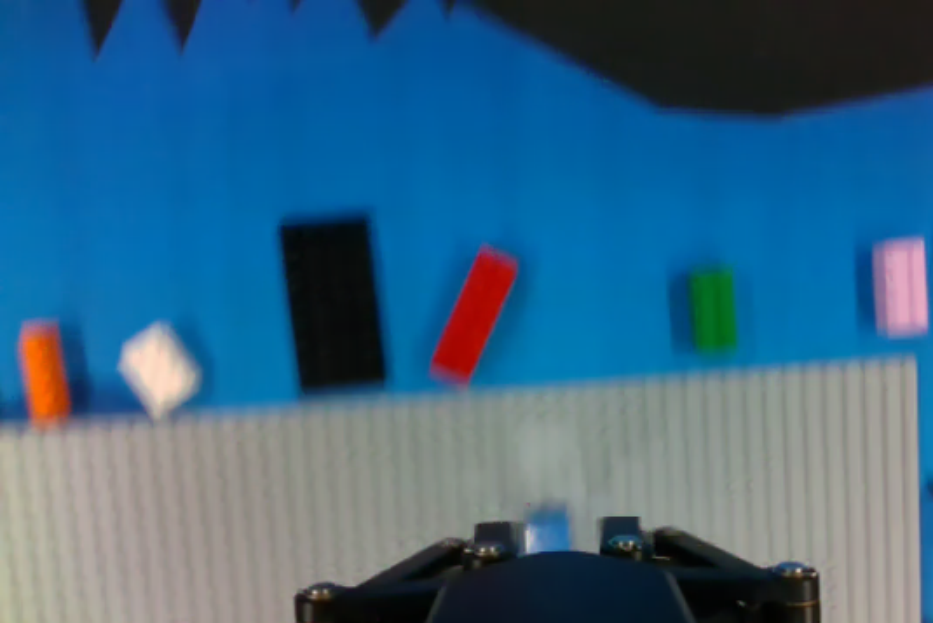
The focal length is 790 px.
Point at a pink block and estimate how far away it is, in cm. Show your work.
Location: (897, 253)
Opposite edges: (898, 240), (903, 336)
Span in pixels = √((903 − 898)² + (336 − 240)²) = 96 px
Real span ≈ 3.8 cm
Distance = focal length × real span / span in pixels = 790 × 3.8 / 96 = 31.3 cm
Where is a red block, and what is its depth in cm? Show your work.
Location: (490, 280)
Opposite edges: (446, 380), (502, 254)
Span in pixels = √((502 − 446)² + (380 − 254)²) = 138 px
Real span ≈ 5.2 cm
Distance = focal length × real span / span in pixels = 790 × 5.2 / 138 = 29.8 cm
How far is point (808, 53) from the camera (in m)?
0.308
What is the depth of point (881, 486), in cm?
32.2
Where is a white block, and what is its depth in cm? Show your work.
Location: (157, 367)
Opposite edges: (136, 335), (181, 403)
Span in pixels = √((181 − 136)² + (403 − 335)²) = 82 px
Real span ≈ 3.0 cm
Distance = focal length × real span / span in pixels = 790 × 3.0 / 82 = 28.9 cm
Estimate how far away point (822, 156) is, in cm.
31.1
